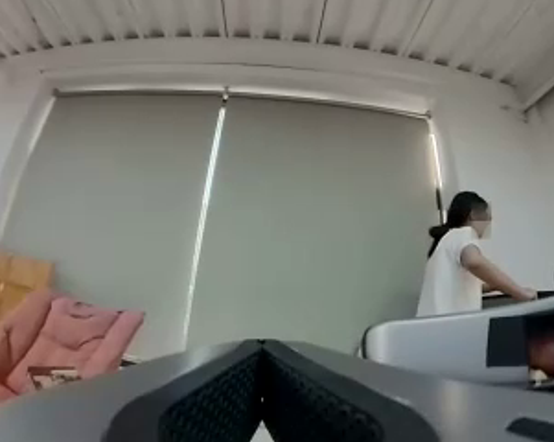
1. How far away from the viewer does the book at pixel column 54, row 374 sit (metres)? Roughly is fine. Answer in JSON.
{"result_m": 0.7}
2. I'm checking: the spot at pixel column 400, row 10 further than 3 m from the camera? Answer in JSON.
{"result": false}
3. the depth at the spot at pixel column 91, row 267 (metres)? Roughly is fine. Answer in JSON.
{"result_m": 1.7}
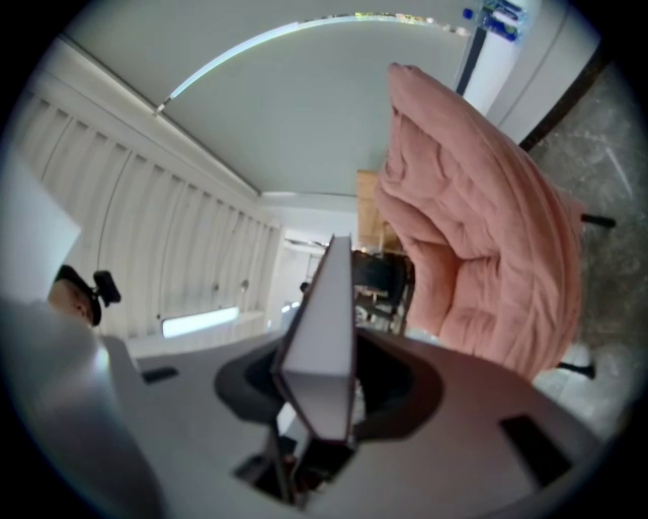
4. How far away from the viewer does the spot at pixel column 244, row 335 sit (metres)? Roughly is fine. Answer in JSON.
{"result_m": 2.7}
5. I'm checking: the spot at pixel column 305, row 234 further than 2.4 m from the camera? Answer in JSON.
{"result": true}
6. the depth at the spot at pixel column 189, row 239 (metres)? Roughly is fine. Answer in JSON.
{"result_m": 1.5}
